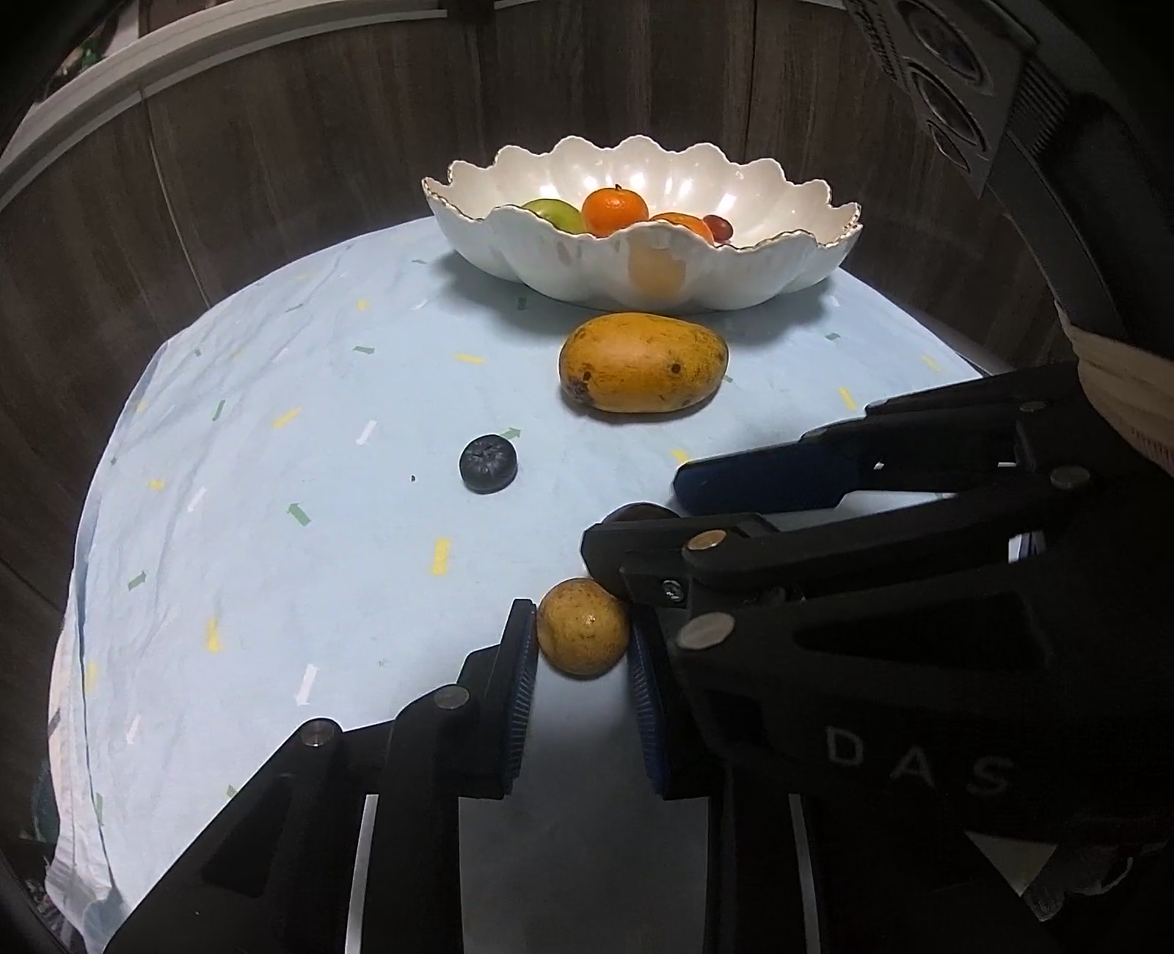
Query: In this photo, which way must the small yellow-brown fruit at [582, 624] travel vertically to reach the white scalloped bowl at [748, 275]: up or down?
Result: up
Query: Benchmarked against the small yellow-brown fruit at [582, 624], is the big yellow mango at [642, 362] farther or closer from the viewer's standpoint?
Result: farther
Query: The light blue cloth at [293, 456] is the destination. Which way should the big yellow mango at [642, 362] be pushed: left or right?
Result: left
